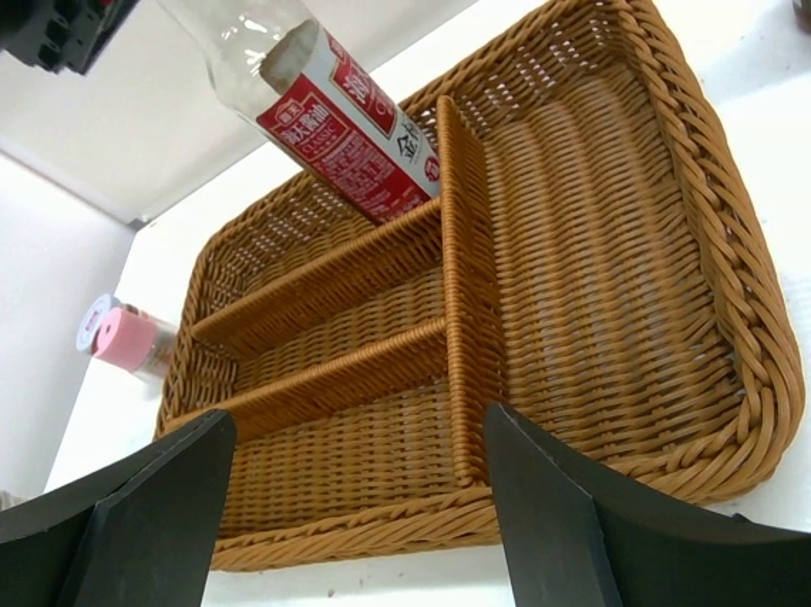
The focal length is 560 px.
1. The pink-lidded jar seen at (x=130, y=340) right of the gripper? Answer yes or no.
No
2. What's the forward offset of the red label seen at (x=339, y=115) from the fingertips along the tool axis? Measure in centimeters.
Approx. 19.5 cm
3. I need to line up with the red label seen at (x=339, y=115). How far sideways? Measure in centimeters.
Left 1.3 cm
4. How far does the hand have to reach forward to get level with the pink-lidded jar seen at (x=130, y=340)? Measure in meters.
Approx. 0.219 m
